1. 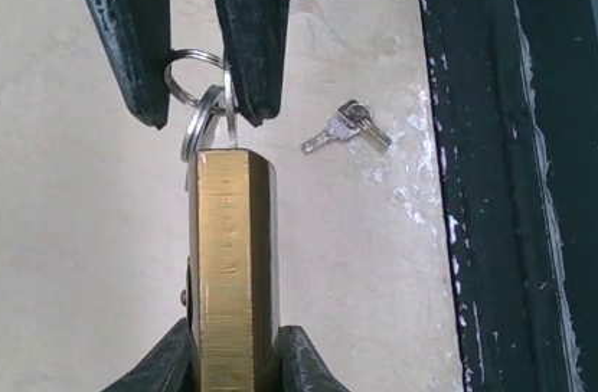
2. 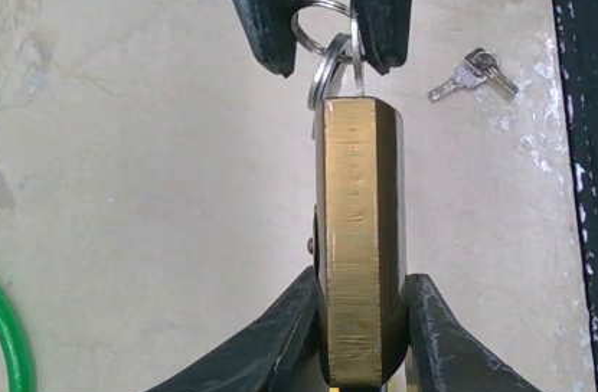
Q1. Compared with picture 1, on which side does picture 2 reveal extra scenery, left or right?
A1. left

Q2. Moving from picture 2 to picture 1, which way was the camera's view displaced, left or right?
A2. right

